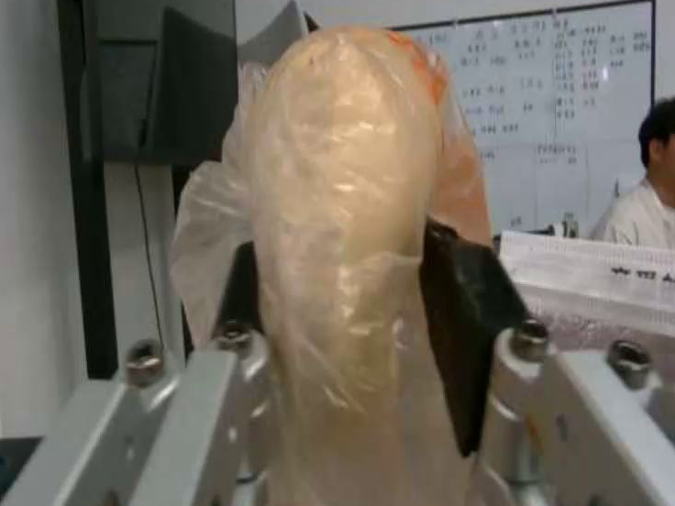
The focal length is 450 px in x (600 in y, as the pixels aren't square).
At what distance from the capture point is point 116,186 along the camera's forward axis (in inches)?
41.42

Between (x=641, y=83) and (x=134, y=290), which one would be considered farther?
(x=641, y=83)

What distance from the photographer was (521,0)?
2791 mm

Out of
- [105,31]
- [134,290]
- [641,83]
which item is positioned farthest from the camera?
[641,83]

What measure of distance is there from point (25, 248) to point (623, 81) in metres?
3.14

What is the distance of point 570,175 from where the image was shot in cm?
283.0

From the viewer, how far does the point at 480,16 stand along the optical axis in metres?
2.81

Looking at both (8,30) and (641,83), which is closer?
(8,30)

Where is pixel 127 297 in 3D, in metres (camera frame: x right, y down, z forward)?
(-0.514, 0.082, 1.079)

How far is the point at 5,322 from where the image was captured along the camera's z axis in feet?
2.28

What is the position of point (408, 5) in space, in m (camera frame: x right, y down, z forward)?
(0.450, -1.176, 2.831)

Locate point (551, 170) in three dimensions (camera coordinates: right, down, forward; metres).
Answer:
(1.339, -0.389, 2.822)

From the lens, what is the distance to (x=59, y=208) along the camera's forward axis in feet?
2.68

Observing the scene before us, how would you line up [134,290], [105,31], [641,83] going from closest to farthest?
[105,31] → [134,290] → [641,83]

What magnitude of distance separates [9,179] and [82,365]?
12.81 inches

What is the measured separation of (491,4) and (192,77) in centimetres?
231.5

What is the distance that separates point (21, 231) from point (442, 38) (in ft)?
8.12

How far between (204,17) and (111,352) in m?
0.72

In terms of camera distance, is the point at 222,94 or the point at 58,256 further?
the point at 222,94

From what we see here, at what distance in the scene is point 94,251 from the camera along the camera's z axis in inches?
30.47

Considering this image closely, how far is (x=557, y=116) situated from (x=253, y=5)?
1.99 metres

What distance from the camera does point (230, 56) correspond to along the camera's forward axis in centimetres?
147.1

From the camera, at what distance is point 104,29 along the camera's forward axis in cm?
68.5
